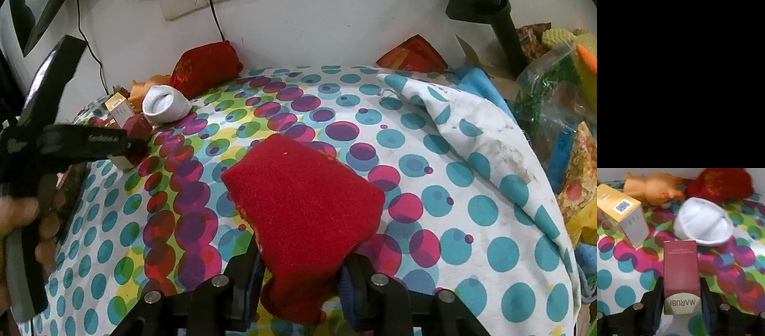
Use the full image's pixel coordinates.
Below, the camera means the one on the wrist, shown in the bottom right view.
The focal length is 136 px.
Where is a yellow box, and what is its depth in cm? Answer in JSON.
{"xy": [617, 211], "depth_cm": 11.5}
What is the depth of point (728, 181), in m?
0.152
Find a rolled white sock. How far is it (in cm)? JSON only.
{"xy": [703, 223], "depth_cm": 12.4}
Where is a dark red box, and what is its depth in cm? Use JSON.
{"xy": [681, 269], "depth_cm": 10.4}
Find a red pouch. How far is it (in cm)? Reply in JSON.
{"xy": [721, 183], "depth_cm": 15.0}
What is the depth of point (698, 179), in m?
0.150
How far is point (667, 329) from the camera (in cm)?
10.8
